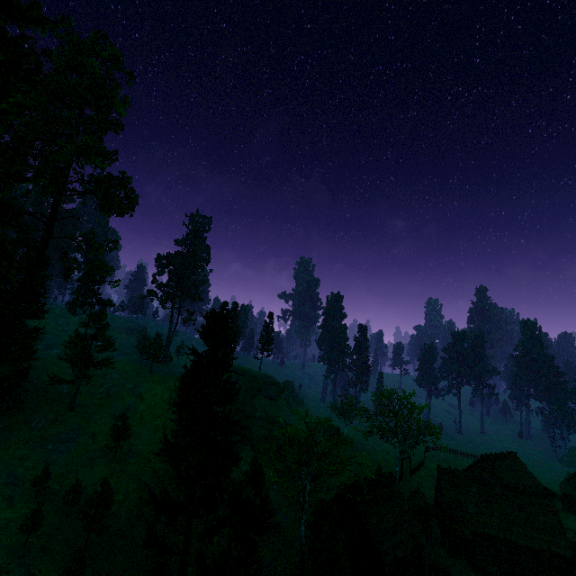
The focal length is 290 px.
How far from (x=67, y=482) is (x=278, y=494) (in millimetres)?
27226

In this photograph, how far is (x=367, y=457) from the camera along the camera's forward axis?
61.3 meters

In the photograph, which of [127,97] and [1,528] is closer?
[1,528]

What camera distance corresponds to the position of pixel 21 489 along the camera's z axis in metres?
32.5

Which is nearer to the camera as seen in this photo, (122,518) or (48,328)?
(122,518)

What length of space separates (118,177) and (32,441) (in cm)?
3922

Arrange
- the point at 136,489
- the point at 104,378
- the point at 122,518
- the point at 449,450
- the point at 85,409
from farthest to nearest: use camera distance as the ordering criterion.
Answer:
the point at 449,450
the point at 104,378
the point at 85,409
the point at 136,489
the point at 122,518

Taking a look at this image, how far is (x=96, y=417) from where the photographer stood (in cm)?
4769

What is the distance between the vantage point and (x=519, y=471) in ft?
180

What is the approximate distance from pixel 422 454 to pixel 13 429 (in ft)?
257

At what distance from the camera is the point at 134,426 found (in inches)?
1954

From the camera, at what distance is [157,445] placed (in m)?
44.9

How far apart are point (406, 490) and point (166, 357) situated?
5885cm

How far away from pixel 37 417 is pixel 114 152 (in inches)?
1625

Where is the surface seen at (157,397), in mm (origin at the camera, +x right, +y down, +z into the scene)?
(-25050, 20918, 55094)

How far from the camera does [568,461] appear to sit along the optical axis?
78.9 meters

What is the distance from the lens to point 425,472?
5909 centimetres

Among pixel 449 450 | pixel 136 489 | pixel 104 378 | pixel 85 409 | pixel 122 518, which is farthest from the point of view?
pixel 449 450

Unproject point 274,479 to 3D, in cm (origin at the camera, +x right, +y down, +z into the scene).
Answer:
(-123, 1809, 2723)

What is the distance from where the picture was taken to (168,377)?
6016cm

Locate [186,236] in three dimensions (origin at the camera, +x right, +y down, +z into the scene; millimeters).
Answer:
(-27971, -14296, 79562)

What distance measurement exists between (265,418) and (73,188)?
55709 mm

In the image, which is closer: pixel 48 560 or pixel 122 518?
pixel 48 560
